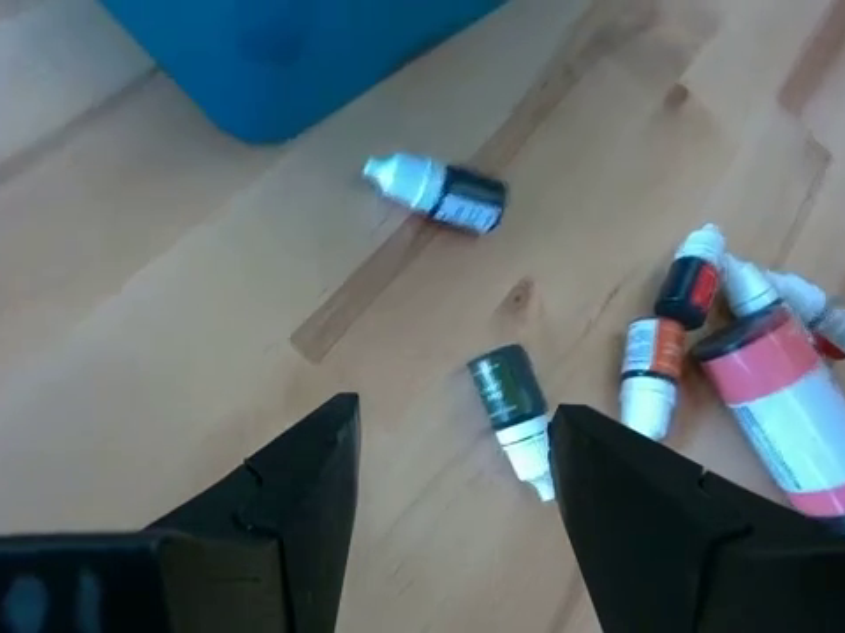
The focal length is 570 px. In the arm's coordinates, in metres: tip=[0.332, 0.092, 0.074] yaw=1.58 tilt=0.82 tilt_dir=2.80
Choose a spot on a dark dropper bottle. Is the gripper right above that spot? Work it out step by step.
Dark dropper bottle: pixel (506, 391)
Spot straight below the gripper: (365, 472)
Error right in the image ≈ 0.039 m
Error up in the image ≈ 0.024 m
Image right, in the arm's axes = (cos(yaw), sin(yaw)) = (cos(1.58), sin(1.58)) = (-0.009, 1.000)
Image up, in the arm's axes = (-sin(yaw), cos(yaw)) = (-1.000, -0.009)
Move = error right * image right + error up * image up = 0.039 * (-0.009, 1.000) + 0.024 * (-1.000, -0.009) = (-0.024, 0.039) m
Target = tip + move = (0.332, 0.092) + (-0.024, 0.039) = (0.308, 0.131) m
Distance to move = sqrt((-0.024)^2 + 0.039^2) = 0.046 m
Lined up (within 0.02 m)? 0.046 >= 0.02, so no
